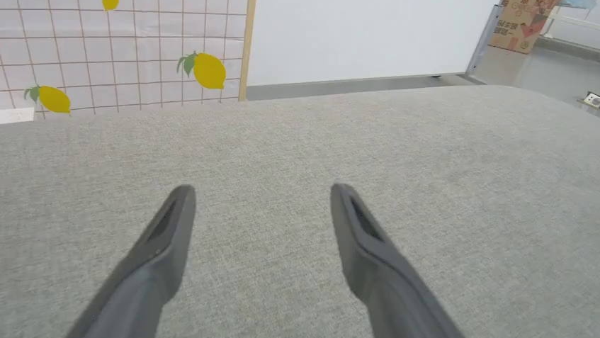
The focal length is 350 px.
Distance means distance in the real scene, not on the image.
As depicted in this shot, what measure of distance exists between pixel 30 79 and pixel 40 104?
0.056 m

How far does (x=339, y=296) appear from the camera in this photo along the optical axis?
155 mm

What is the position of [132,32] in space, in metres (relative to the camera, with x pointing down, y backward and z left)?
(-0.281, -0.664, 0.342)

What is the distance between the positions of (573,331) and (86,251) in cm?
22.7

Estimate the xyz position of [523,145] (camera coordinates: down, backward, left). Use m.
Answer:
(-0.022, -0.347, -0.204)

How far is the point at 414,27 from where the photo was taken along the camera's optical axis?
131.9 centimetres

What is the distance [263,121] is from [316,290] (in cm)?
17.3

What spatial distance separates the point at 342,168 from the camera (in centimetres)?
24.7

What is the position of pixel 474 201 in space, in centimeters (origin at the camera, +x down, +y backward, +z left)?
(2.2, -24.5, -11.4)

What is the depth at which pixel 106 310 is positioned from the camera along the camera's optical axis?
0.201 ft

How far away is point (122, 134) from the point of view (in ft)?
0.764

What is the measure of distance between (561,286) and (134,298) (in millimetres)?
215

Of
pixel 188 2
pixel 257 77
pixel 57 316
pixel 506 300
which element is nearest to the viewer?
pixel 57 316

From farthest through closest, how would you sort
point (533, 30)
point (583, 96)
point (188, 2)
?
point (533, 30), point (583, 96), point (188, 2)

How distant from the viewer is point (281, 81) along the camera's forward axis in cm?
114.6

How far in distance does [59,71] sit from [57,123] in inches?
20.55

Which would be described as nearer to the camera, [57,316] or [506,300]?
[57,316]

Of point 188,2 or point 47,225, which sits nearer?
point 47,225

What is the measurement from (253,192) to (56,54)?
64.8 cm

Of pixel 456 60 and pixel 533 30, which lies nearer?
pixel 456 60

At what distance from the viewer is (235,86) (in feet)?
2.840

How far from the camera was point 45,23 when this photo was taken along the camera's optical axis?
57.0 centimetres

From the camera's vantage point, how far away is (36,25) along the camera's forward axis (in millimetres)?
564
